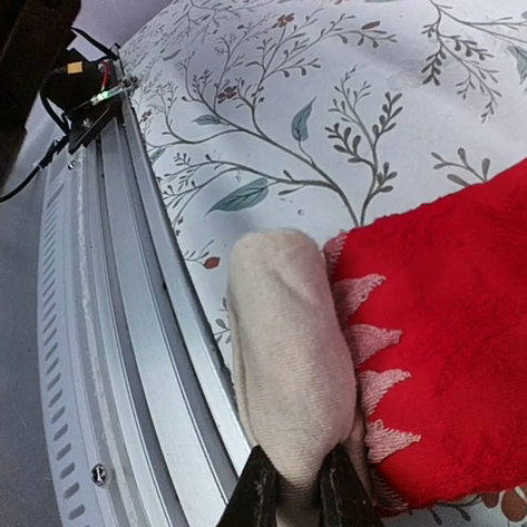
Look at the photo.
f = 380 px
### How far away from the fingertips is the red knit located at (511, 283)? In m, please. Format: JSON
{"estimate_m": 0.071}

